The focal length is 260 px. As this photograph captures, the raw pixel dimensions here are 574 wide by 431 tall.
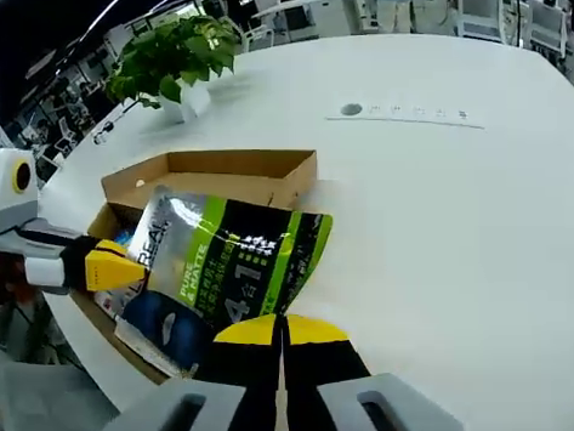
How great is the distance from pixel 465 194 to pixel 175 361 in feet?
1.133

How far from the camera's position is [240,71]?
80.1 centimetres

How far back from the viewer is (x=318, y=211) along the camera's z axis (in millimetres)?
319

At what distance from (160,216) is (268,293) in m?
0.107

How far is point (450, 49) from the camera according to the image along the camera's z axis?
52.6 cm

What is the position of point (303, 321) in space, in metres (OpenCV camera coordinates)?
(0.007, 0.044, 0.100)

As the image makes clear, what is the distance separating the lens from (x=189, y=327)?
0.475ft

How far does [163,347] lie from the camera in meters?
0.147

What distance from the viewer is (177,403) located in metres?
0.048

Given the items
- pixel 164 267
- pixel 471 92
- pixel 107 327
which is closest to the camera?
pixel 164 267

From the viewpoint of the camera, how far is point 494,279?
0.194 meters

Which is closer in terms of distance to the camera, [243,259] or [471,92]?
[243,259]

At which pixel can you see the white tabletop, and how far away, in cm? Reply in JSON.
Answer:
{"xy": [475, 208], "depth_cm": 24.8}

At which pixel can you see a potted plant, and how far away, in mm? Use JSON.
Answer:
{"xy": [176, 57], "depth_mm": 486}

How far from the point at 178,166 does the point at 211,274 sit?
0.347 metres

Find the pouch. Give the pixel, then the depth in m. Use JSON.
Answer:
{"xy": [225, 257], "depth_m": 0.150}

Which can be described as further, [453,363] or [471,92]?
[471,92]

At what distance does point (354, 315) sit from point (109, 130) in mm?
1296

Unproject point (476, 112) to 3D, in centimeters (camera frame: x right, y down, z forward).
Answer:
(34.5, -18.1, 34.2)

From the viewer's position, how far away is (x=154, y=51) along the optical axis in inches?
17.17
